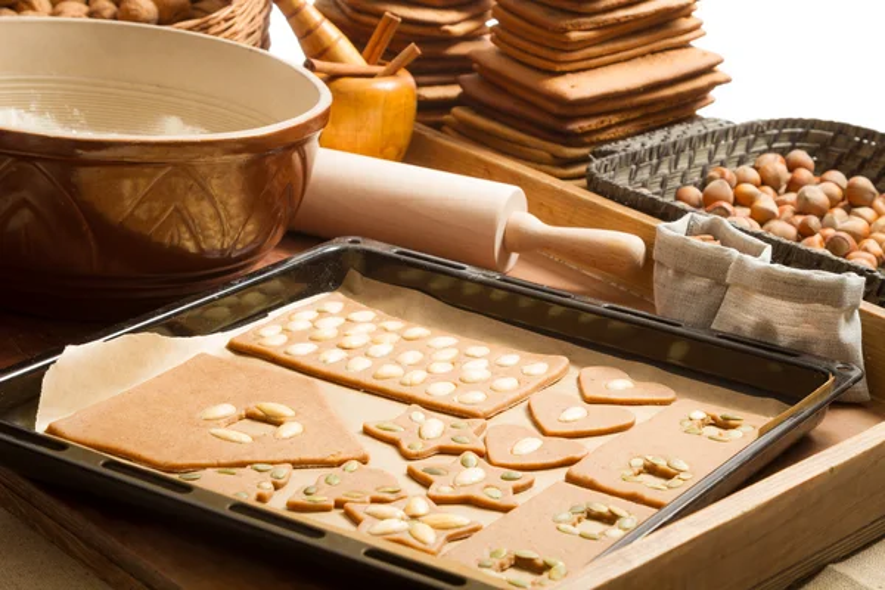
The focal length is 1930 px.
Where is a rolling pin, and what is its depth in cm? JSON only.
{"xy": [444, 216], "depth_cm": 148.5}
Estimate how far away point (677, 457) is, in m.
1.18
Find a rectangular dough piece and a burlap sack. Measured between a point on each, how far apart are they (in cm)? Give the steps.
Rectangular dough piece: pixel (400, 359), depth ~ 129.5 cm
Burlap sack: pixel (797, 311), depth ~ 132.2 cm
Gap across the image ~ 27.2 cm
Depth gap = 132.2 - 129.5 = 2.7 cm
Distance = sqrt(gap across the image**2 + depth gap**2) = sqrt(27.2**2 + 2.7**2) = 27.3 cm
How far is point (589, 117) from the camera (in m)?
1.67
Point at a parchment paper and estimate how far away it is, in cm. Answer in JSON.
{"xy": [356, 407], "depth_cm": 124.5}
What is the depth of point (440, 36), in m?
1.78
